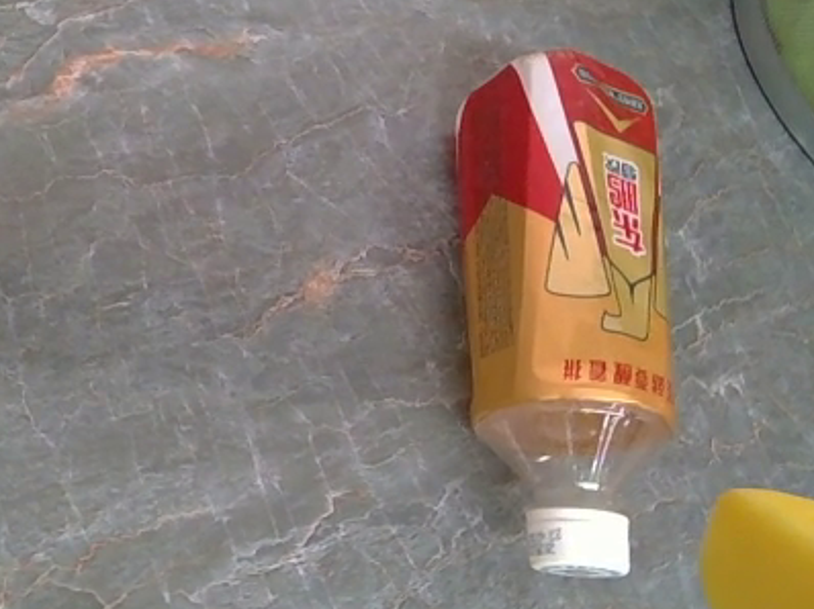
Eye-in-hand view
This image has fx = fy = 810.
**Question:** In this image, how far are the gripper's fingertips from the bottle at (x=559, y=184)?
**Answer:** 8.2 inches.

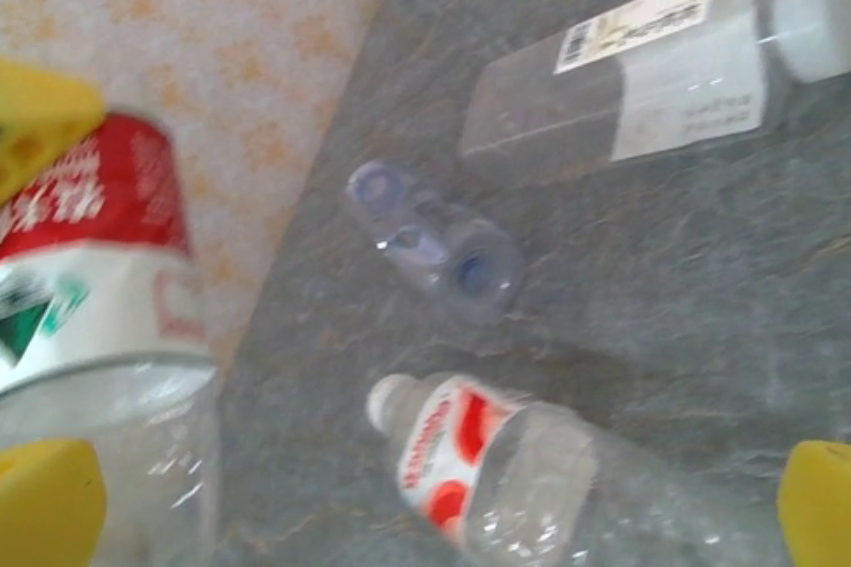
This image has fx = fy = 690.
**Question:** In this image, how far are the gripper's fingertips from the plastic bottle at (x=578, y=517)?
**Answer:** 5.9 inches.

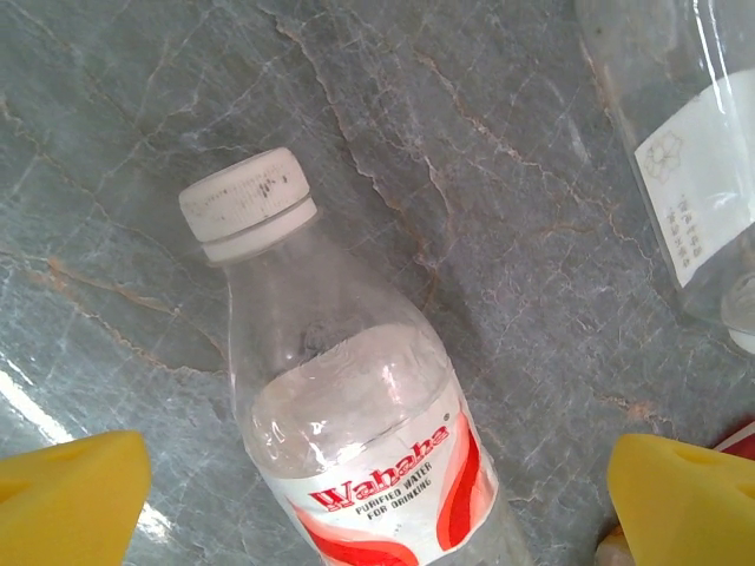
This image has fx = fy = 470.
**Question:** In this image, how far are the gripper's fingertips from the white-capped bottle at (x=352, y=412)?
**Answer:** 0.9 inches.

